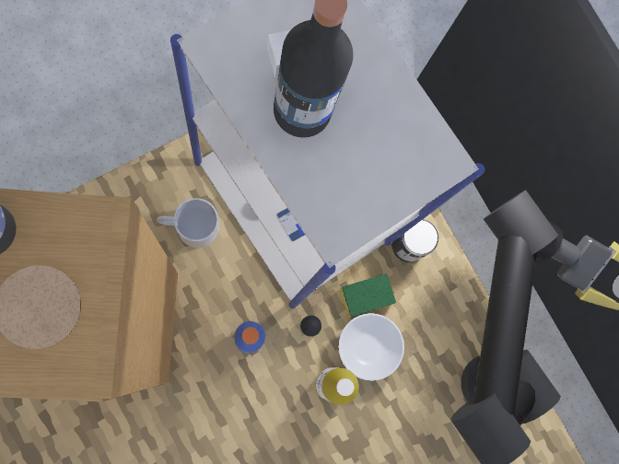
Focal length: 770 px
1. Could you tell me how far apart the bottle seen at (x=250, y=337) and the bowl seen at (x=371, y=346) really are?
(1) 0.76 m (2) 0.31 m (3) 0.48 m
2
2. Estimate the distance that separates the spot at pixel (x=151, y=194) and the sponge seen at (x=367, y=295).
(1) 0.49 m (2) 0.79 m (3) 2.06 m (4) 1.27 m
1
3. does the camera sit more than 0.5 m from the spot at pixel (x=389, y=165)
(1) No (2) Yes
2
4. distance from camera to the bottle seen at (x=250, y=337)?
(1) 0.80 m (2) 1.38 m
2
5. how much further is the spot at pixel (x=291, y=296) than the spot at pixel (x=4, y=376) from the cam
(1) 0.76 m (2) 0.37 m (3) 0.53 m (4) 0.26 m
1
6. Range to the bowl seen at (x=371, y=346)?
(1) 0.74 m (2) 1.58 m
2
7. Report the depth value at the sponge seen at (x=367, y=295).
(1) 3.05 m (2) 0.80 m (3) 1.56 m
3
